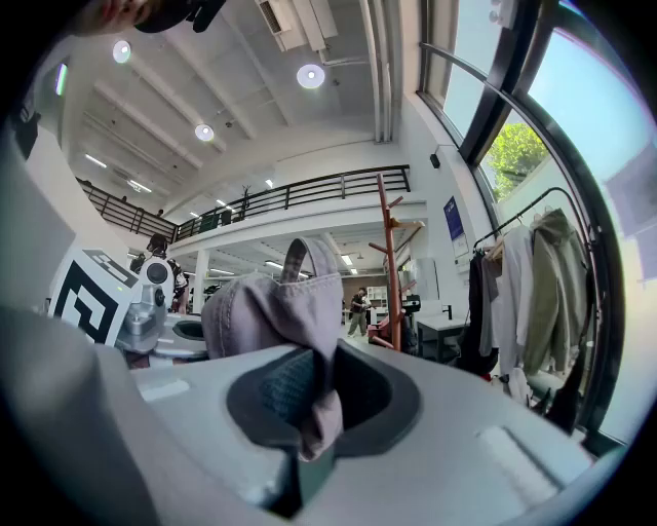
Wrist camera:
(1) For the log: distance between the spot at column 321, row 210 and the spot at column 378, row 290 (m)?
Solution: 3.52 m
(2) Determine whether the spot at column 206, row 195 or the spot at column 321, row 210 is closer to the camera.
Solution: the spot at column 321, row 210
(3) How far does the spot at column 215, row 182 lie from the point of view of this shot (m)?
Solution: 4.11 m
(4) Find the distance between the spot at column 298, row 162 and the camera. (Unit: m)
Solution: 3.53 m
